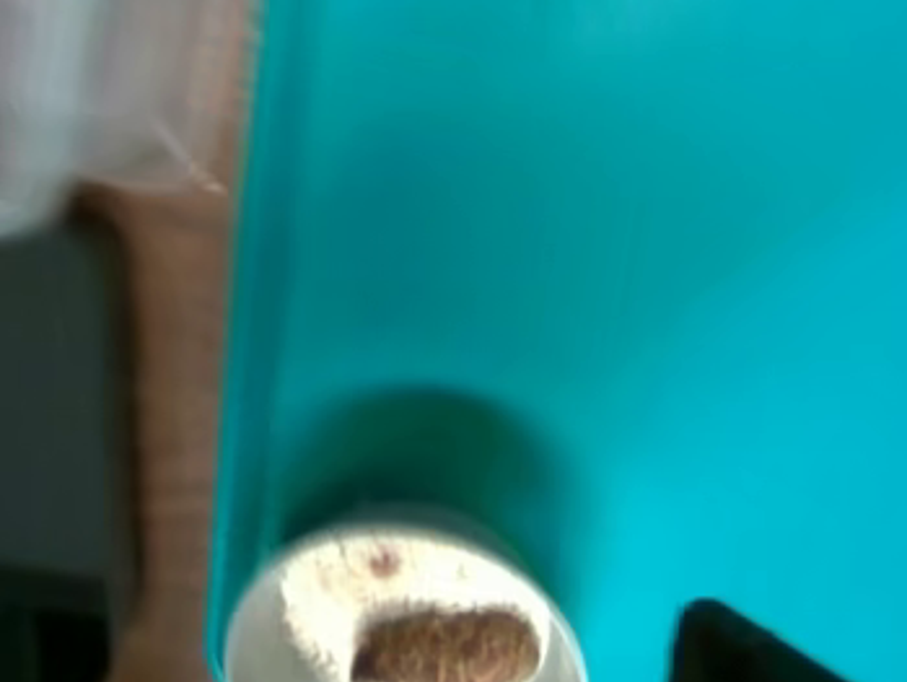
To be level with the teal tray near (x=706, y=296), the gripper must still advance 17.5 cm.
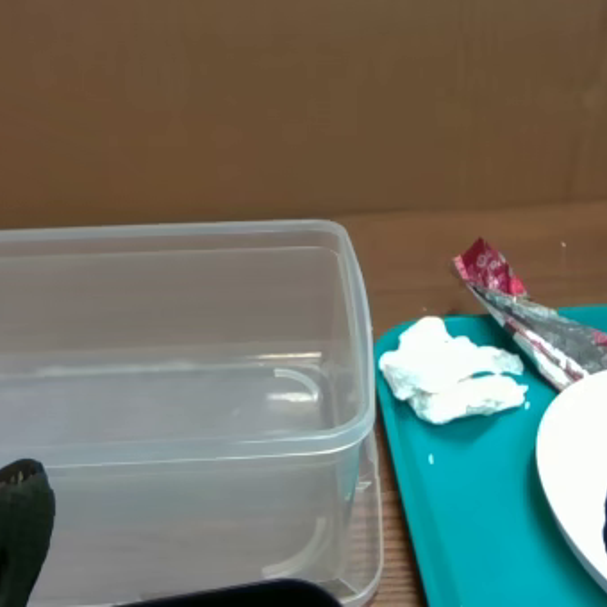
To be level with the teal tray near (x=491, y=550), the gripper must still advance 11.8 cm.
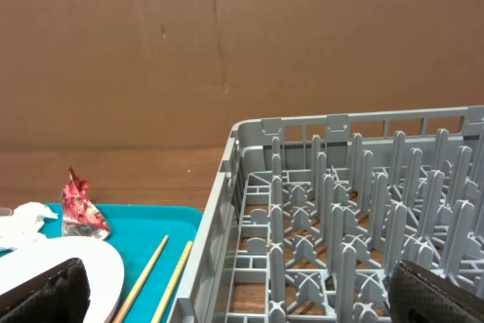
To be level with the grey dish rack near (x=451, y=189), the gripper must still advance 26.3 cm.
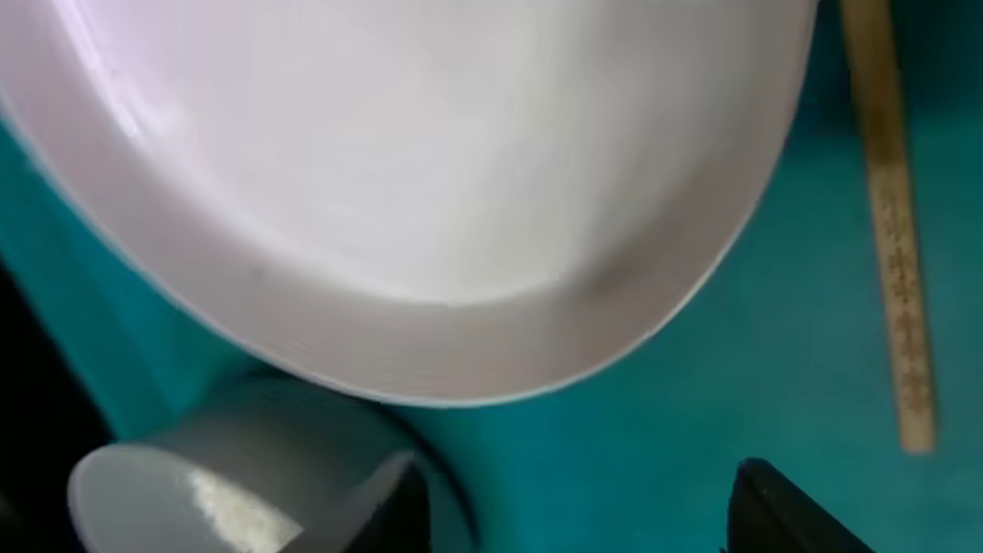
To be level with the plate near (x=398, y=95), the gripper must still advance 7.8 cm.
